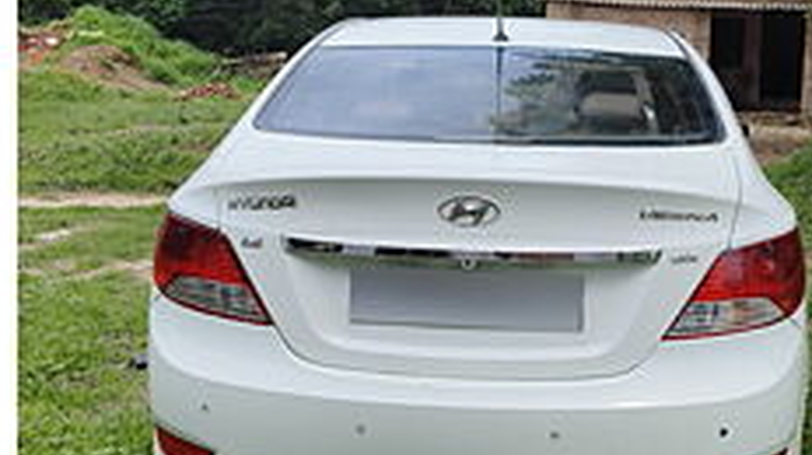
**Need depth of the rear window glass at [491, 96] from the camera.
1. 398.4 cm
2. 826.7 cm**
1

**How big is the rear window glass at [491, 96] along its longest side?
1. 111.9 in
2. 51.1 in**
2

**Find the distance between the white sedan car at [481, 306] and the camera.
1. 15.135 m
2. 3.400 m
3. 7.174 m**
2

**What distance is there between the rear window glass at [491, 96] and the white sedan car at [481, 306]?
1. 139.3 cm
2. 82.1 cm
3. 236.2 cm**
2

